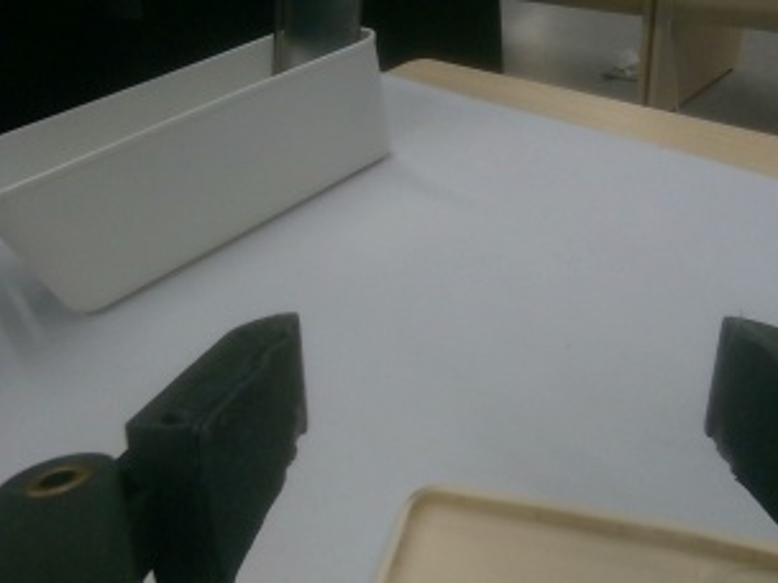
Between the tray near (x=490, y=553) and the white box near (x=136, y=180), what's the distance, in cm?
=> 29.3 cm
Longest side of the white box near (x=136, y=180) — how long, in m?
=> 0.259 m
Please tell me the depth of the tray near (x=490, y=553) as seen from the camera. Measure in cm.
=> 21.0 cm
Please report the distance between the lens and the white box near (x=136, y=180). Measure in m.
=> 0.333 m
